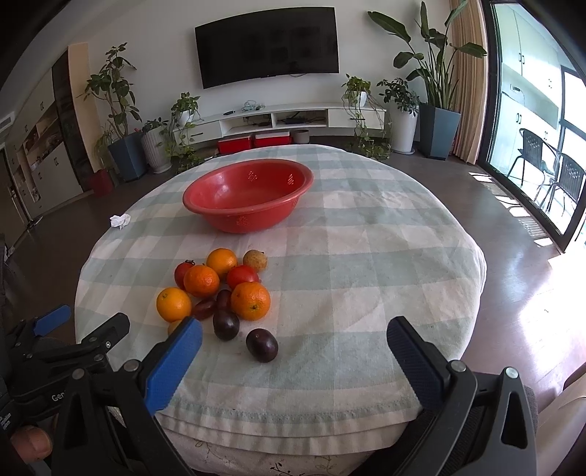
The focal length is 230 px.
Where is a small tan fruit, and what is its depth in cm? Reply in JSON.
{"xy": [254, 260], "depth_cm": 24.9}
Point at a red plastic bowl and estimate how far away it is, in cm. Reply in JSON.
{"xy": [247, 199], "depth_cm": 38.7}
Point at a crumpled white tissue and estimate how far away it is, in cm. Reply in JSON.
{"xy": [120, 221], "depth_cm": 36.2}
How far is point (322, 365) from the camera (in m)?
0.173
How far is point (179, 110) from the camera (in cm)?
164.5
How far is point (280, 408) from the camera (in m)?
0.148
